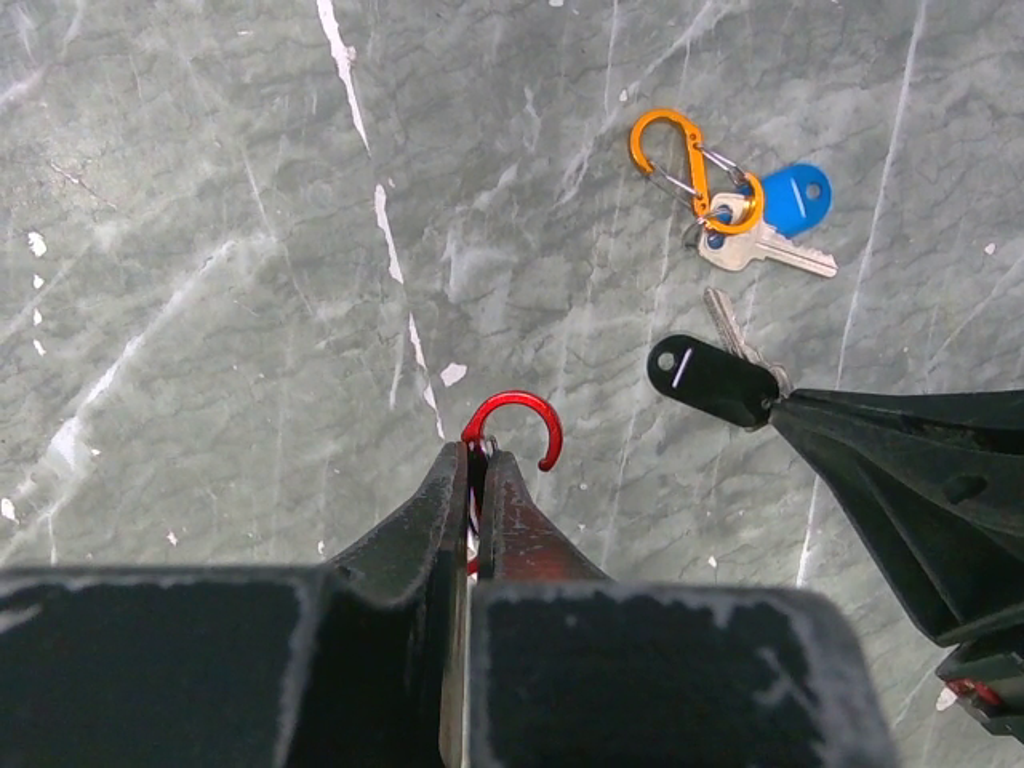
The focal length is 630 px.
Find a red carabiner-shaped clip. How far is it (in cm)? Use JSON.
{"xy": [552, 448], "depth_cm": 14.8}
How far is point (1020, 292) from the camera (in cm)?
23.3
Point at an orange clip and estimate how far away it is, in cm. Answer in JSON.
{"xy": [698, 192], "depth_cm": 20.1}
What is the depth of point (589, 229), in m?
0.21
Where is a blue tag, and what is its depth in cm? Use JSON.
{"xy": [797, 191], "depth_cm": 21.2}
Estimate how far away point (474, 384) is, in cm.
20.8
